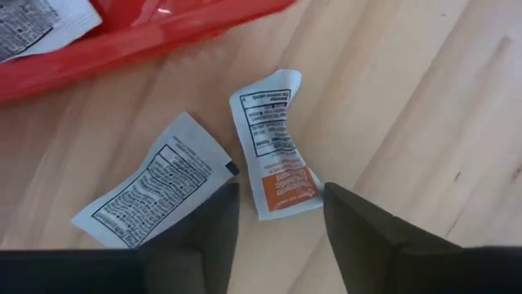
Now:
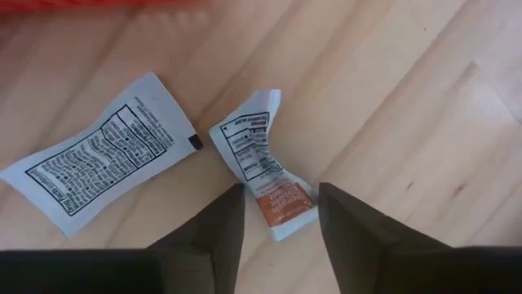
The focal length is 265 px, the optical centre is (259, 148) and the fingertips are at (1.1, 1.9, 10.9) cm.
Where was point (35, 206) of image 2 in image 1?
[103, 245]
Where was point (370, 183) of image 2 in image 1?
[412, 181]
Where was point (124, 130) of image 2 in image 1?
[167, 167]
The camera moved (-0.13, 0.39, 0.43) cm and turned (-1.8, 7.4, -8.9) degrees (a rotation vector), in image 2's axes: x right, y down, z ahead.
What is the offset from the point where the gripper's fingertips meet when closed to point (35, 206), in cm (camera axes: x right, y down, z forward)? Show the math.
Same point in image 1: (103, 245)
Lens distortion: small
With the camera's turn undone = (103, 245) rotated by (1.8, -7.4, 8.9) degrees = (41, 214)
Shift in y = 214 - 206 = 8 px, too small to triangulate
Depth by eye ≈ 9.4 cm
Right of the camera = (x - centre x) · depth / focal length = (35 - 259) · 9.4 / 265 = -7.9 cm
Down from the camera = (y - centre y) · depth / focal length = (206 - 148) · 9.4 / 265 = 2.1 cm
From the fingertips = (right, down, depth) - fingertips = (-7.9, 2.1, 9.4) - (1.1, 1.9, 10.9) = (-9.0, 0.2, -1.5) cm
Is that point where the fingertips would close? no
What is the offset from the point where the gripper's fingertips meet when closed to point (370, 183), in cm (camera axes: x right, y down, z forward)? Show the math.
Same point in image 1: (412, 181)
Lens distortion: small
With the camera's turn undone = (412, 181) rotated by (1.8, -7.4, 8.9) degrees = (363, 190)
Shift in x = 363 - 370 = -7 px, too small to triangulate
Depth by eye ≈ 12.1 cm
Right of the camera = (x - centre x) · depth / focal length = (370 - 259) · 12.1 / 265 = 5.1 cm
Down from the camera = (y - centre y) · depth / focal length = (183 - 148) · 12.1 / 265 = 1.6 cm
From the fingertips = (right, down, depth) - fingertips = (5.1, 1.6, 12.1) - (1.1, 1.9, 10.9) = (4.0, -0.3, 1.2) cm
Is that point where the fingertips would close? maybe
